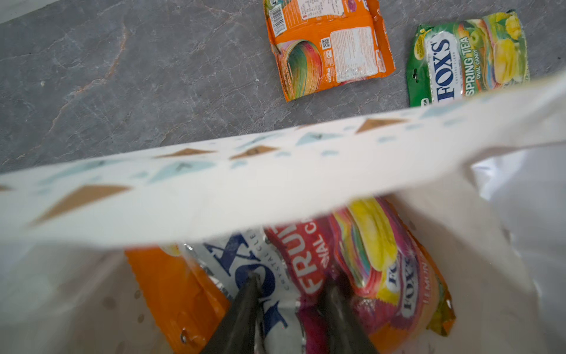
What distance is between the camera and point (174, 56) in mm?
282

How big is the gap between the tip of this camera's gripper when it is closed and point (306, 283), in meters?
0.01

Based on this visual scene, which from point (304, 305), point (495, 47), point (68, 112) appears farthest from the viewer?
point (68, 112)

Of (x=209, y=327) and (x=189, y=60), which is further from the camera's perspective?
(x=189, y=60)

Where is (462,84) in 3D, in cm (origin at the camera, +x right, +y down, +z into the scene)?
(22.4, -11.0, 25.6)

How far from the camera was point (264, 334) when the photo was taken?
0.08m

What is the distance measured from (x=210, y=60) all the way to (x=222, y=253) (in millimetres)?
280

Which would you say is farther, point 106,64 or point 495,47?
point 106,64

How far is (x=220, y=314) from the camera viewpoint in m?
0.09

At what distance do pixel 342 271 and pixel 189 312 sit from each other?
7.4 centimetres

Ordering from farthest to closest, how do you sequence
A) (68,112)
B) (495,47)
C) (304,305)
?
(68,112)
(495,47)
(304,305)

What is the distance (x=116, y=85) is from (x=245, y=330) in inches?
14.03

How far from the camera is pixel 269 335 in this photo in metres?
0.08

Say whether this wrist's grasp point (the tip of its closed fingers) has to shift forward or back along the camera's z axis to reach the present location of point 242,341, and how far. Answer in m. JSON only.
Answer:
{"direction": "back", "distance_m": 0.028}

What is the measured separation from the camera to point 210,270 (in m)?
0.09

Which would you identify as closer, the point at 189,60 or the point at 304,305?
the point at 304,305

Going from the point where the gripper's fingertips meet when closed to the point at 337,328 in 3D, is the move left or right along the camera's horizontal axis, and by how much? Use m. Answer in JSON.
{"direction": "right", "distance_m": 0.017}

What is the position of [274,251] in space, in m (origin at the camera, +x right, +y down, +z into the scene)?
(-0.007, 0.032, 0.089)

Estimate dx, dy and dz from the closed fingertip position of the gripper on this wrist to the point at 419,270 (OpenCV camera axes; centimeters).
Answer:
(6.8, -0.5, 0.8)

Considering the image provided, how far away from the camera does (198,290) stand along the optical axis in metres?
0.09

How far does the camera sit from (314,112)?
0.28m

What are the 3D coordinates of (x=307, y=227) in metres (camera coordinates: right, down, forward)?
(0.008, 0.022, 0.088)

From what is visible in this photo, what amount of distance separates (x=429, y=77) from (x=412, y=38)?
6.7cm

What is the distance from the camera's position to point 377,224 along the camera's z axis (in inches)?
3.84

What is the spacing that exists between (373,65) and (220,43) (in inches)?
8.55

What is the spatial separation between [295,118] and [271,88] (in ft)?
0.17

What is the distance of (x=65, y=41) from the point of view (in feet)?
0.92
